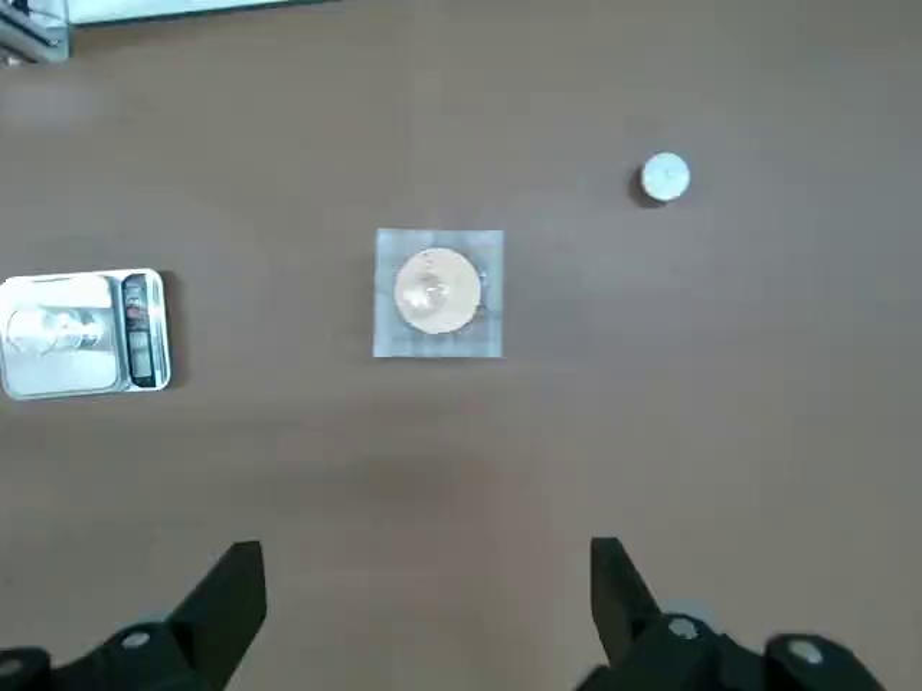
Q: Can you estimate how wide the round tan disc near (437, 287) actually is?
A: roughly 8.3 centimetres
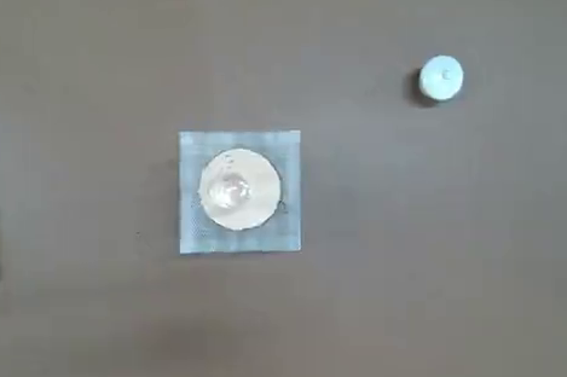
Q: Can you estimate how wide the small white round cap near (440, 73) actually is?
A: roughly 5.2 centimetres
